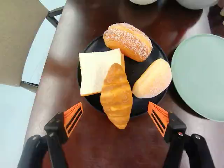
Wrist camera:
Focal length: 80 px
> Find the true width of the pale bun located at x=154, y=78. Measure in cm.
roughly 6.3 centimetres
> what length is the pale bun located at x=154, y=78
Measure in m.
roughly 0.103 metres
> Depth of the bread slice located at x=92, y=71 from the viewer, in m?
roughly 0.209 metres
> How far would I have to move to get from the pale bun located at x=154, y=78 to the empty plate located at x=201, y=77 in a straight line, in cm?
roughly 16.8 centimetres
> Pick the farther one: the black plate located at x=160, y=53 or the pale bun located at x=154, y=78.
the black plate
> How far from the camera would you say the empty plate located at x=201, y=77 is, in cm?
roughly 23.4 centimetres
